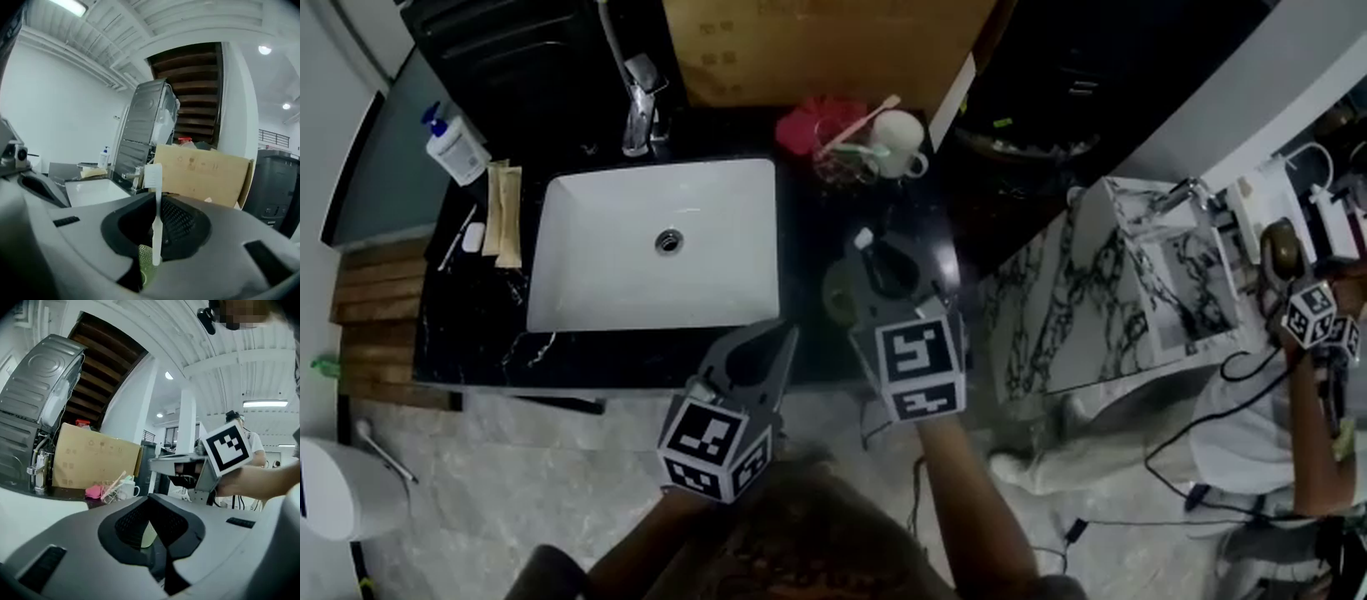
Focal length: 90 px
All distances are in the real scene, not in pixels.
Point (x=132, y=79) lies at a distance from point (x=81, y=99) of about 1.29 m.
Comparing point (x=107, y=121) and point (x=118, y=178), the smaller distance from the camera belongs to point (x=118, y=178).
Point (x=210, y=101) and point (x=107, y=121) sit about 2.51 m from each other.
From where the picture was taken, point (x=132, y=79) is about 1.74 m away.
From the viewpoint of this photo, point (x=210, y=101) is 1.26 m away.
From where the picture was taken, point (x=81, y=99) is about 1.66 m away.
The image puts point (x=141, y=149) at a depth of 0.93 m.
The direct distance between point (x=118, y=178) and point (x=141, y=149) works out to 0.39 m.
